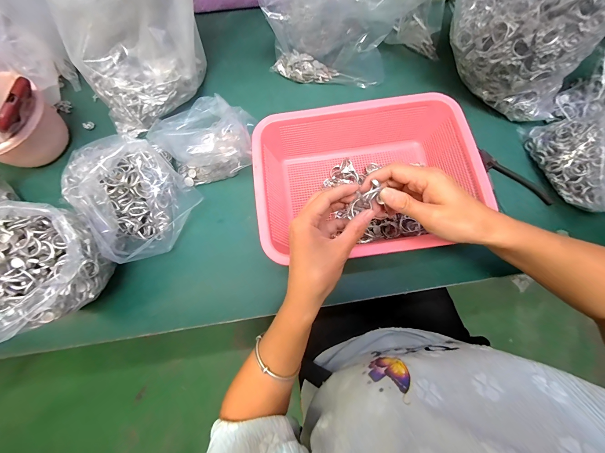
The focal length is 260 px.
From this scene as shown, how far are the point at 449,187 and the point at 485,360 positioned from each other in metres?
0.17

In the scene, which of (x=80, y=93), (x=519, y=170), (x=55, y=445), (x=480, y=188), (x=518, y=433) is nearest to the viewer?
(x=518, y=433)

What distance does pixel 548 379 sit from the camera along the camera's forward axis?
0.22 meters

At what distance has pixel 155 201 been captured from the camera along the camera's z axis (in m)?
0.41

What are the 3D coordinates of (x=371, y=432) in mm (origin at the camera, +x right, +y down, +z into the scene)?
(54, 162, 203)

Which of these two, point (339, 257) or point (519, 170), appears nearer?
point (339, 257)

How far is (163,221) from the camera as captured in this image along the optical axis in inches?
15.97

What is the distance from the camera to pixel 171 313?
0.47 meters

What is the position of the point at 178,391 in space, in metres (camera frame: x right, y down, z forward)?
(-0.472, 0.629, 0.986)

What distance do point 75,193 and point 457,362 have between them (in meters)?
0.54

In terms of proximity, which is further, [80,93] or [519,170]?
[80,93]

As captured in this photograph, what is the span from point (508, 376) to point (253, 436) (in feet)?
0.81

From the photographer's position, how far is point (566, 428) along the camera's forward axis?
0.18 m

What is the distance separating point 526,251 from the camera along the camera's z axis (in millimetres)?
243

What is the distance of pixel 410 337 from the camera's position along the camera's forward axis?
43.0 cm

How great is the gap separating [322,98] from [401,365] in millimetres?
465

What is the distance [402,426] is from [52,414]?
1.30m

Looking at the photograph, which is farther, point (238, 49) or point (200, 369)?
point (200, 369)

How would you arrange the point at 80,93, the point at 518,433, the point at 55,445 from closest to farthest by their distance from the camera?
the point at 518,433 → the point at 80,93 → the point at 55,445

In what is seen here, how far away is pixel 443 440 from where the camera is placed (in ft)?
0.62

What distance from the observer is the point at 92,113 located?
49.3cm

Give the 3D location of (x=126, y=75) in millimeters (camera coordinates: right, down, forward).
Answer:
(-289, -249, 427)

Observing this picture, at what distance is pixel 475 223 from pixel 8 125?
584 millimetres
